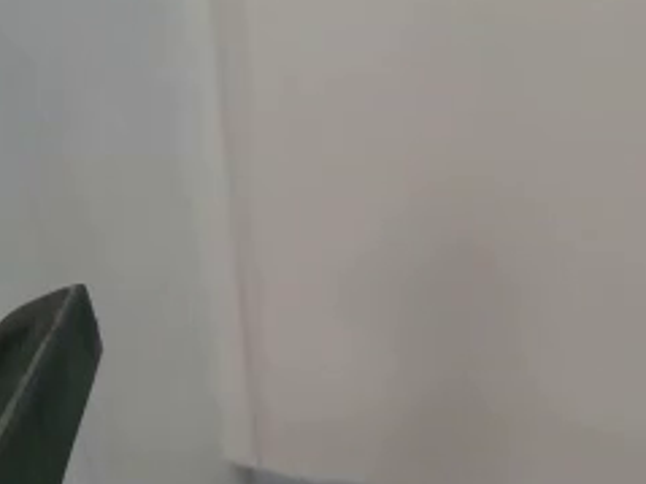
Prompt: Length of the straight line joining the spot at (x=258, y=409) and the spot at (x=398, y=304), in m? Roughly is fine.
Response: approx. 0.19 m

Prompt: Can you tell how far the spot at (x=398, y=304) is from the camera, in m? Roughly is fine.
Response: approx. 0.72 m

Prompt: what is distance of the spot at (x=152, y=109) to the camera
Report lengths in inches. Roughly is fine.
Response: approx. 25 in

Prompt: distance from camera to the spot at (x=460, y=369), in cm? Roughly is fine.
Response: approx. 74 cm

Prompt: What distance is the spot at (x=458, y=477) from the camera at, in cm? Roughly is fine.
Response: approx. 80 cm

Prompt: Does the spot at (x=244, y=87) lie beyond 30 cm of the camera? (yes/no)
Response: yes

